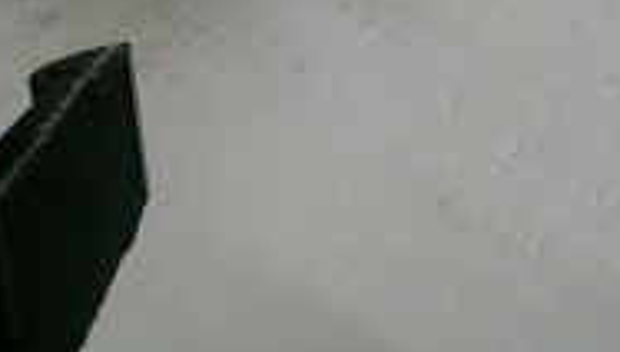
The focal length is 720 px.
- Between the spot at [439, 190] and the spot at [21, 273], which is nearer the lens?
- The spot at [21, 273].
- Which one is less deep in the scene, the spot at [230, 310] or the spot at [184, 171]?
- The spot at [230, 310].
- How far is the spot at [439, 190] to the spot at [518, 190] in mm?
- About 21 mm.
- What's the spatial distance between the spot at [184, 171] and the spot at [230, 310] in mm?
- About 52 mm.
